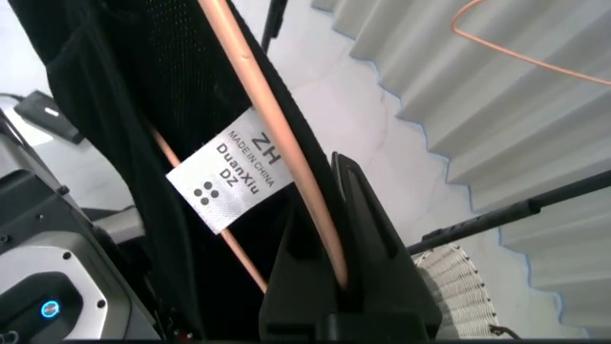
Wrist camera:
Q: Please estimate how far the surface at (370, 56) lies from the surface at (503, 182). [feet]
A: 2.7 feet.
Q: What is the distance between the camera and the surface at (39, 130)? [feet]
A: 3.3 feet.
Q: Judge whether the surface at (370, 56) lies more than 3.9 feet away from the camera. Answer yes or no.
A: Yes.
